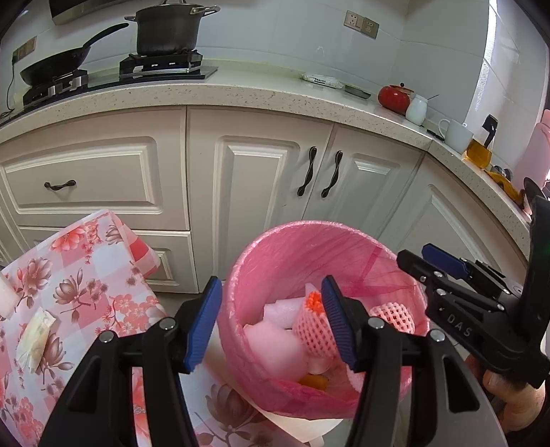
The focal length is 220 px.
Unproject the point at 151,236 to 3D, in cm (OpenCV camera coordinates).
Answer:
(-33.5, 3.6, 53.3)

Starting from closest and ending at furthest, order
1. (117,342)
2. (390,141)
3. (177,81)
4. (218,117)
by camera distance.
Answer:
(117,342) < (177,81) < (218,117) < (390,141)

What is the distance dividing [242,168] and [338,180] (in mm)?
234

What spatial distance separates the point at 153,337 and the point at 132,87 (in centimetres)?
38.9

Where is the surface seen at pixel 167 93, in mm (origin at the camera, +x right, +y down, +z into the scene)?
(-178, -218, 288)

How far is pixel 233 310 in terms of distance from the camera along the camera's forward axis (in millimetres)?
176

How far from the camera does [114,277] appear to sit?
234 mm

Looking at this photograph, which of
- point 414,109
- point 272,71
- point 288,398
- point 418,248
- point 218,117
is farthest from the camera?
point 272,71

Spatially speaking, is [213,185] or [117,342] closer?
[117,342]

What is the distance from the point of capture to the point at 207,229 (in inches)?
21.79

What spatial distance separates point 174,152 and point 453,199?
644mm

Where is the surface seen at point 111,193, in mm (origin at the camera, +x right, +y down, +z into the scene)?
(-392, -73, 417)

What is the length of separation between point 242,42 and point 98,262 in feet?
2.97

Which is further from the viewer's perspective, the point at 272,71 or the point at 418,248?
the point at 272,71

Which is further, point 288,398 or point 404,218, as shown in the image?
point 404,218

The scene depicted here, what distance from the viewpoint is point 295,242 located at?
0.30m

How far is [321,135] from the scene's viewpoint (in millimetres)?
427

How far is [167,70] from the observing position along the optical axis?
41.2 cm

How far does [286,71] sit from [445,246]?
0.86m

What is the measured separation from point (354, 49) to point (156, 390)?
115.4 cm

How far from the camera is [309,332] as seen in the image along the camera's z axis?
0.25 m

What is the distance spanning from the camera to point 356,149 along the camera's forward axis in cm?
46.2

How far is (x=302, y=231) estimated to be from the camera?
0.29 metres
